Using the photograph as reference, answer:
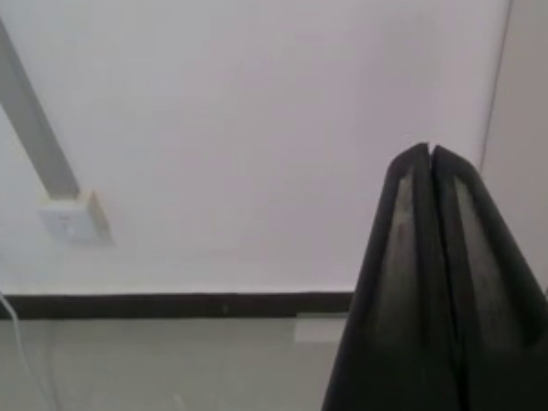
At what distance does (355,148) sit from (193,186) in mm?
228

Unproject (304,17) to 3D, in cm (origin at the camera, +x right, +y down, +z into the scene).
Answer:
(3.4, -19.9, 63.2)

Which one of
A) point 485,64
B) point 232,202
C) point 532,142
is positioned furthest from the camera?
point 232,202

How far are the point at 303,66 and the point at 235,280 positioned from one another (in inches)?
16.79

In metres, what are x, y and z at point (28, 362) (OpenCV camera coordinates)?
(-0.387, 0.253, 1.052)

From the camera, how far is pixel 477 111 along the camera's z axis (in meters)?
0.692

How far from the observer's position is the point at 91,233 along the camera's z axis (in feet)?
2.932

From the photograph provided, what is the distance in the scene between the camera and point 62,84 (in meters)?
0.732

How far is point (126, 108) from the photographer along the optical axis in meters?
0.747

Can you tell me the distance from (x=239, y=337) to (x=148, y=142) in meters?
0.395

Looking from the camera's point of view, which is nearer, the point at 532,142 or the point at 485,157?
the point at 532,142

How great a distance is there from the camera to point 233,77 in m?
0.698

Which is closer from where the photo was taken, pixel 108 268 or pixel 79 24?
pixel 79 24

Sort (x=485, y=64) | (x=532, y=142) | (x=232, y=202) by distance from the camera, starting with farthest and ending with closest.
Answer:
(x=232, y=202) > (x=485, y=64) > (x=532, y=142)

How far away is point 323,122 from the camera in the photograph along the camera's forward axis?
73.0cm

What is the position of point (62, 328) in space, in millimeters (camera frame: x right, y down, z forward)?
(-345, 204, 1082)

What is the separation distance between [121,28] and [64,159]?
0.224 m

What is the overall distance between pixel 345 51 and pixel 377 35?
0.042 m

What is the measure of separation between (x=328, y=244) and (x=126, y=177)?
0.977 feet

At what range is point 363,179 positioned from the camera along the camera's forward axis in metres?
0.794

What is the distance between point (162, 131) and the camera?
2.527 ft

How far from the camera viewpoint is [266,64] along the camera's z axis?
26.80 inches

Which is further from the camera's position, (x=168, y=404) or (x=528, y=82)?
(x=168, y=404)
